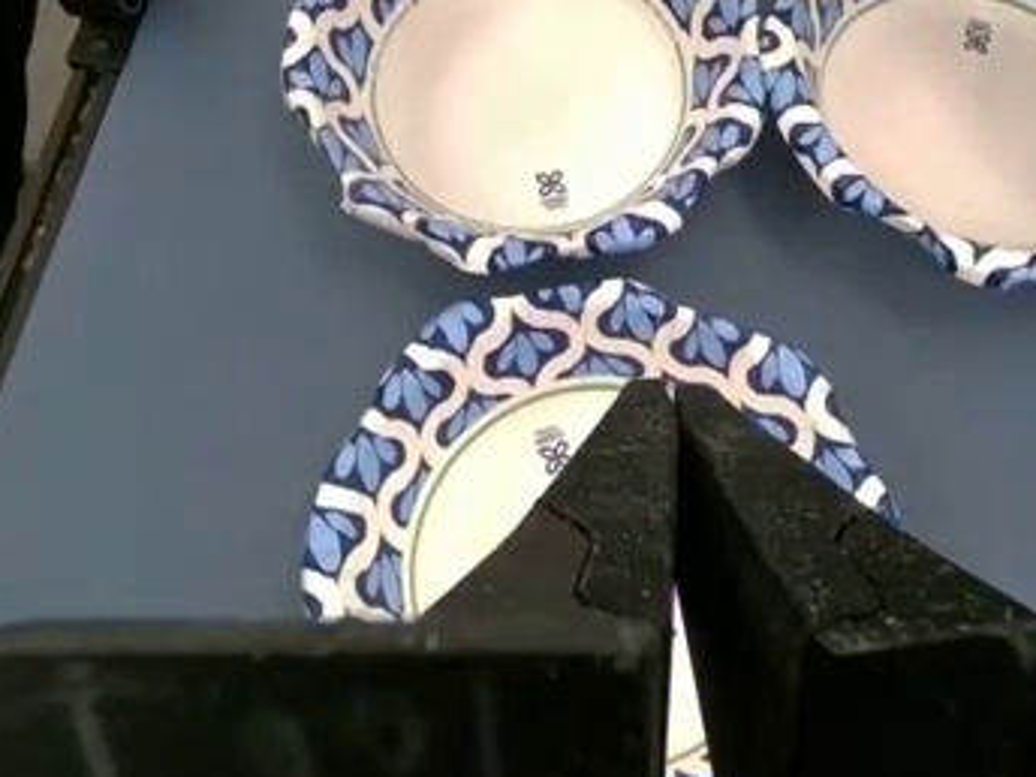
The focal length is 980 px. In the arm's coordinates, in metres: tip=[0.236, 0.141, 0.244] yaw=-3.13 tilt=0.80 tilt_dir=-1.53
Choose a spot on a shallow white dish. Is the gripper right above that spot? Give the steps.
Shallow white dish: at (525, 76)
Where the gripper would land: (634, 606)
Offset right in the image ≈ -0.041 m
Offset up in the image ≈ 0.196 m
Image right, in the arm's axes = (cos(yaw), sin(yaw)) = (cos(-3.13), sin(-3.13)) = (-1.000, -0.012)
Image up, in the arm's axes = (-sin(yaw), cos(yaw)) = (0.012, -1.000)
Move = offset right * image right + offset up * image up = -0.041 * (-1.000, -0.012) + 0.196 * (0.012, -1.000) = (0.043, -0.196) m
New position = tip + move = (0.236, 0.141) + (0.043, -0.196) = (0.279, -0.055) m
Length of the move = sqrt(0.043^2 + (-0.196)^2) = 0.201 m
Lined up (within 0.02 m)? 0.201 >= 0.02, so no
